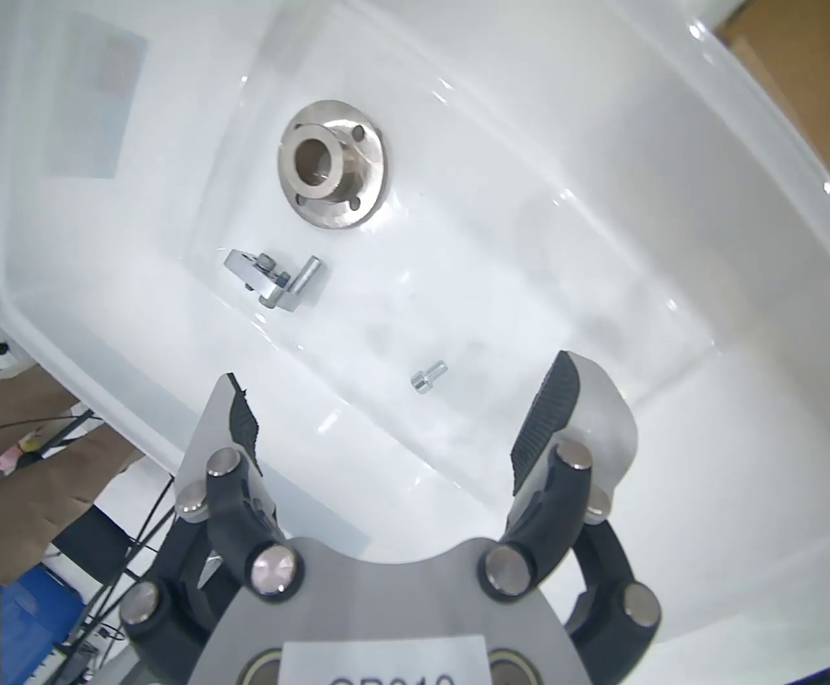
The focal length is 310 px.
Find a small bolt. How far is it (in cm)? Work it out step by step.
Pixel: (422, 381)
Endpoints: (414, 388), (445, 364)
Apparent size = sqrt((445 - 414)^2 + (388 - 364)^2) = 39 px
Actual size: about 2.5 cm
Depth = focal length * actual size / apparent size = 310 * 2.5 / 39 = 19.9 cm
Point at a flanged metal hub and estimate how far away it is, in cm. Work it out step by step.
Pixel: (329, 157)
Endpoints: (332, 100), (332, 228)
Apparent size = 228 - 100 = 128 px
Actual size: about 6.2 cm
Depth = focal length * actual size / apparent size = 310 * 6.2 / 128 = 15.0 cm
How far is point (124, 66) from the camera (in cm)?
16.2
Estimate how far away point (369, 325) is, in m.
0.193
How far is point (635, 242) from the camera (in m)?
0.143
